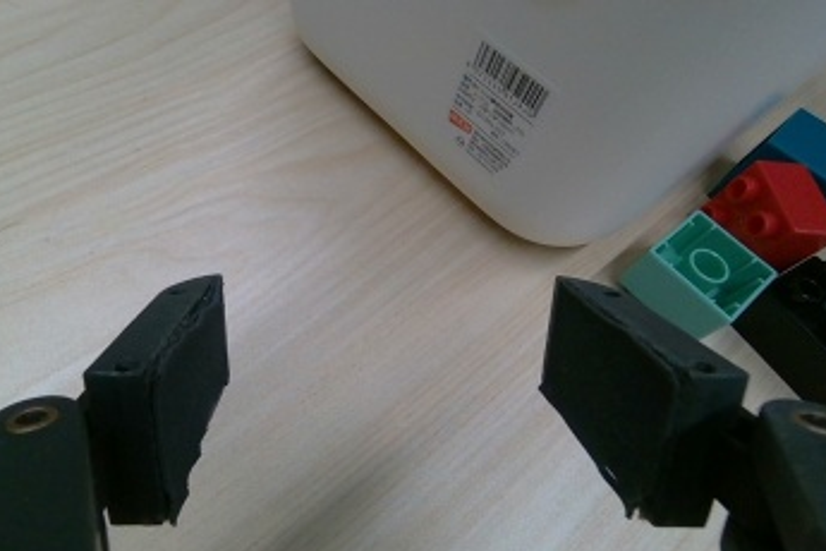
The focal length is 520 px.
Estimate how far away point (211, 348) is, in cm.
9.3
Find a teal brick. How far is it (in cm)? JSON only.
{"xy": [702, 274], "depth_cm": 16.6}
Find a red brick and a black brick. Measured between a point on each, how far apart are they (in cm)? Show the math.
Red brick: pixel (774, 209), depth ≈ 17.4 cm
Black brick: pixel (812, 315), depth ≈ 16.5 cm
Gap in the image plane ≈ 3.5 cm
Depth gap = 17.4 - 16.5 = 0.9 cm
Distance = √(gap in the image plane² + depth gap²) = √(3.5² + 0.9²) = 3.6 cm
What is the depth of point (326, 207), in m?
0.19
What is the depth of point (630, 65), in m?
0.12
